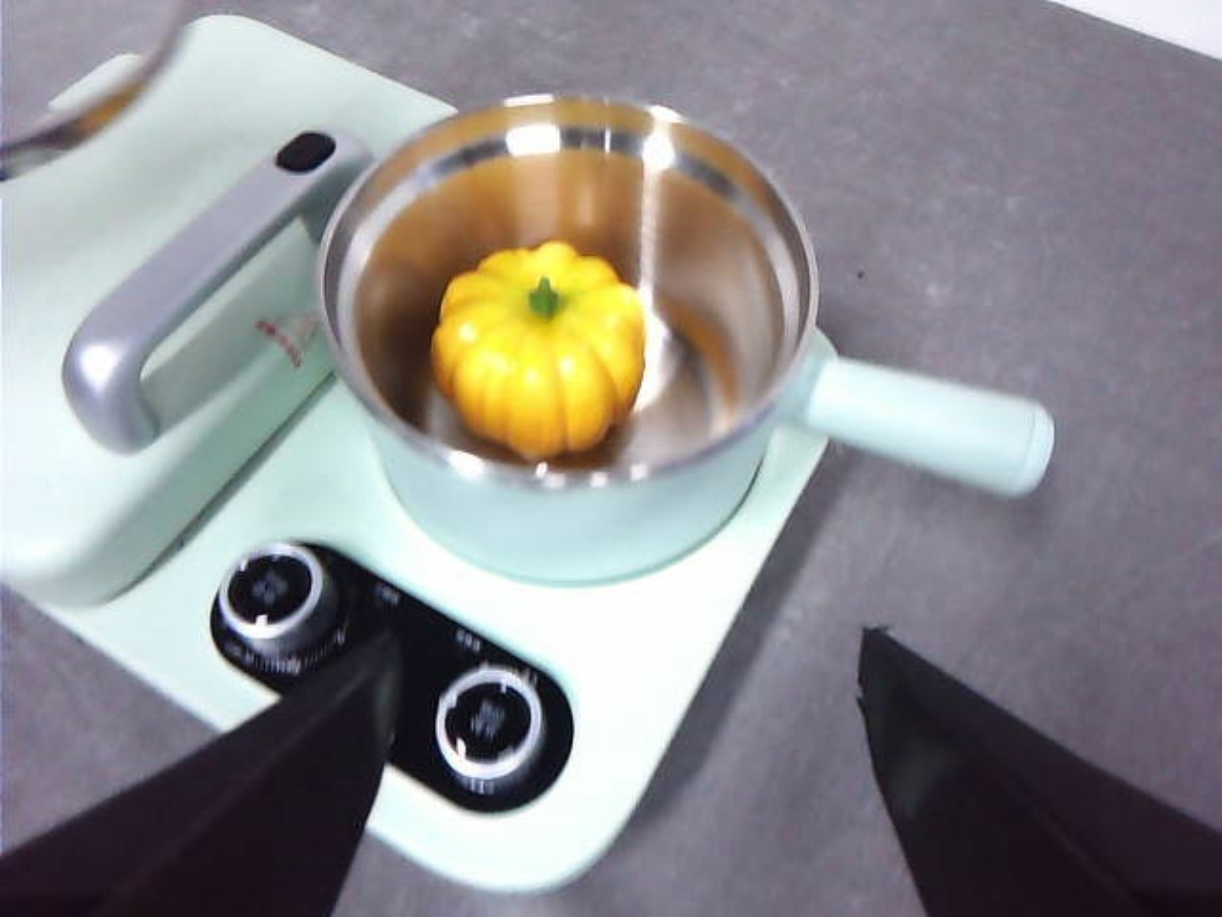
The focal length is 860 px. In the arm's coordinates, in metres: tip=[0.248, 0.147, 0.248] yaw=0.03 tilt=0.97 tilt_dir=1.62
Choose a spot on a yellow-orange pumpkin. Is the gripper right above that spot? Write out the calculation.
Yellow-orange pumpkin: pixel (539, 346)
Going straight down, the gripper lands at: (637, 892)
Offset right in the image: about -0.033 m
Offset up in the image: about 0.150 m
Image right, in the arm's axes = (cos(yaw), sin(yaw)) = (cos(0.03), sin(0.03)) = (1.000, 0.030)
Image up, in the arm's axes = (-sin(yaw), cos(yaw)) = (-0.030, 1.000)
Move = offset right * image right + offset up * image up = -0.033 * (1.000, 0.030) + 0.150 * (-0.030, 1.000) = (-0.037, 0.149) m
New position = tip + move = (0.248, 0.147) + (-0.037, 0.149) = (0.211, 0.296) m
Length of the move = sqrt((-0.037)^2 + 0.149^2) = 0.154 m
Lined up (within 0.02 m)? 0.154 >= 0.02, so no
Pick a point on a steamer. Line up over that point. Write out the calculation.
Steamer: pixel (621, 520)
Going straight down, the gripper lands at: (637, 892)
Offset right in the image: about -0.004 m
Offset up in the image: about 0.085 m
Image right, in the arm's axes = (cos(yaw), sin(yaw)) = (cos(0.03), sin(0.03)) = (1.000, 0.030)
Image up, in the arm's axes = (-sin(yaw), cos(yaw)) = (-0.030, 1.000)
Move = offset right * image right + offset up * image up = -0.004 * (1.000, 0.030) + 0.085 * (-0.030, 1.000) = (-0.007, 0.085) m
New position = tip + move = (0.248, 0.147) + (-0.007, 0.085) = (0.241, 0.232) m
Length of the move = sqrt((-0.007)^2 + 0.085^2) = 0.085 m
Lined up to begin with (within 0.02 m)? 0.085 >= 0.02, so no
